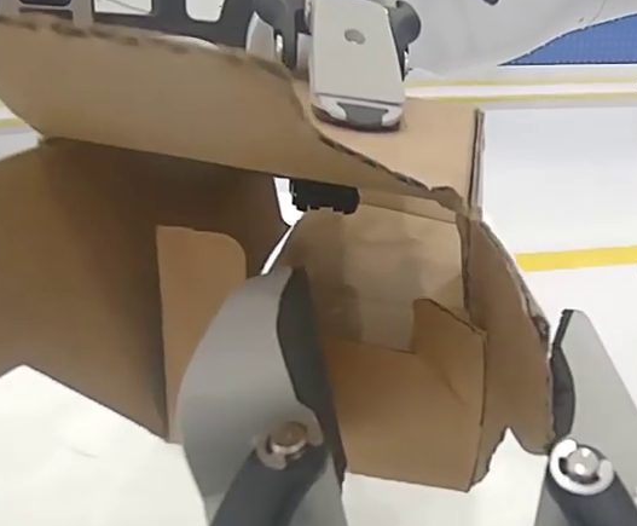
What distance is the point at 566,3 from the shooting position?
34.1 centimetres

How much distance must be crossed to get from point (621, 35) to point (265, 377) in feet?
11.407

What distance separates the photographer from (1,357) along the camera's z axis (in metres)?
0.119

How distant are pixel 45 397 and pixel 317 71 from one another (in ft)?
1.039

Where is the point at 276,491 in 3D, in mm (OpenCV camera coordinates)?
(-6, 33, 83)

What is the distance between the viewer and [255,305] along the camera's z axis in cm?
11.5

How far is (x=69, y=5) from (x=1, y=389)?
26.9cm

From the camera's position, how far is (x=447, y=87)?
3042mm

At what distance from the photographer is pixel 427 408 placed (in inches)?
5.23

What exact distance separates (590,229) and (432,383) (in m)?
1.824

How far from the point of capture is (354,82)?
0.141 m

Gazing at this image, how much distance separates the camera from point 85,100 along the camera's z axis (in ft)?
0.322

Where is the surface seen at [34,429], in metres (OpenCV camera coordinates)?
(-0.161, 0.096, 0.357)

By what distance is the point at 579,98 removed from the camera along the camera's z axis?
2.886m

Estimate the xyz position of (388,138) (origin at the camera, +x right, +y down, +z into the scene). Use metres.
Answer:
(0.016, -0.028, 0.133)

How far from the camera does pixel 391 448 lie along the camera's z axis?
0.141 m
